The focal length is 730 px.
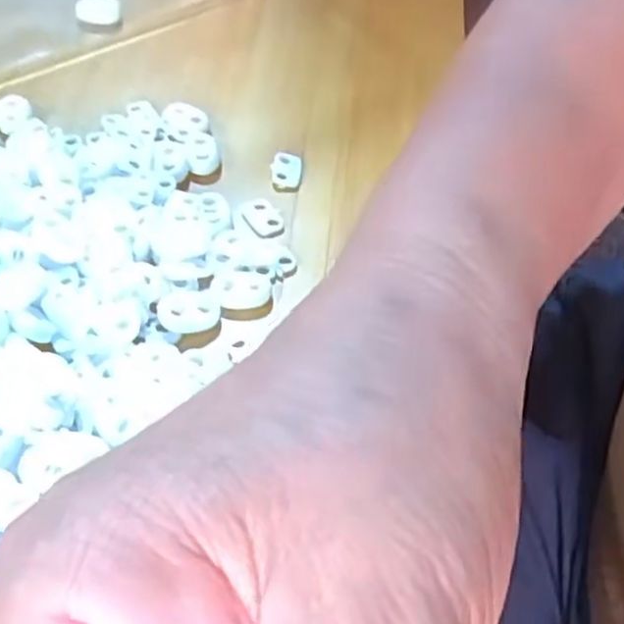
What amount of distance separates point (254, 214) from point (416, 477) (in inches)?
8.31

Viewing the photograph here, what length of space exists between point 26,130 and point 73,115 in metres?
0.026

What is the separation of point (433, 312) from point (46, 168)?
210 mm

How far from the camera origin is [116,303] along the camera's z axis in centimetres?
24.7

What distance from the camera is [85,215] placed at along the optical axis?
0.884ft

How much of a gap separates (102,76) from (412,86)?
0.482ft

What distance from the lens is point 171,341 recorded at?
0.819 feet

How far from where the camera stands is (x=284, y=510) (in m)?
0.088

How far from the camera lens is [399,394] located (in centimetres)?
10.2

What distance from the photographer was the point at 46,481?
0.200 metres

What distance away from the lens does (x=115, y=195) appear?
27.9 centimetres

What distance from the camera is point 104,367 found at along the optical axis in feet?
0.767

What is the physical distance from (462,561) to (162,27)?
13.64 inches

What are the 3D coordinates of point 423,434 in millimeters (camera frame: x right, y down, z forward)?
(15, 17, 99)

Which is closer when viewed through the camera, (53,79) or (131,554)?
(131,554)

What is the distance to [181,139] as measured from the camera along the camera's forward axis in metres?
0.314

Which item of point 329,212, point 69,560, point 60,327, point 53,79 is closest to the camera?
point 69,560

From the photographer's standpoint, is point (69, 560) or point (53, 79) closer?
point (69, 560)

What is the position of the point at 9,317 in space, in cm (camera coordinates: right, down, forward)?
(-10.0, 0.2, 23.7)

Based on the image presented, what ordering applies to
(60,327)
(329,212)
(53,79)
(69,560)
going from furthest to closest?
(53,79), (329,212), (60,327), (69,560)

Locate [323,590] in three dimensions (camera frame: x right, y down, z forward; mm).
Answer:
(1, 33, 85)

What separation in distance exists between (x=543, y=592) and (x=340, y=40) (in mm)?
281

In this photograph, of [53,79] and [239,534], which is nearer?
[239,534]
